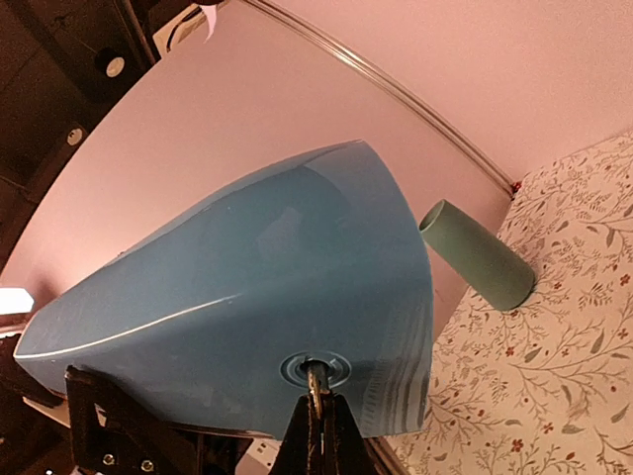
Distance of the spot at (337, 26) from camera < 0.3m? Nope
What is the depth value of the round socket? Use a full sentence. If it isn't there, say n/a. In camera coordinates, the round socket has a depth of 0.09m.
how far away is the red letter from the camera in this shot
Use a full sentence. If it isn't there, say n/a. n/a
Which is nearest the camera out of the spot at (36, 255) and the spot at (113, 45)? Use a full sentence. Of the spot at (36, 255) and the spot at (113, 45), the camera is closer to the spot at (36, 255).
